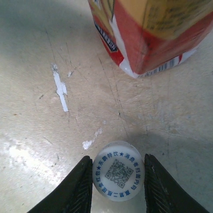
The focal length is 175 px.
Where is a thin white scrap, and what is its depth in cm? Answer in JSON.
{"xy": [60, 88], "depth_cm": 13.1}
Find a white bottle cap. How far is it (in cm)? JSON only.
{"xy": [118, 176], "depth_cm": 9.3}
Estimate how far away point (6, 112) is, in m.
0.131
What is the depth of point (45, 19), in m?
0.139
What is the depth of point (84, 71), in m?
0.132
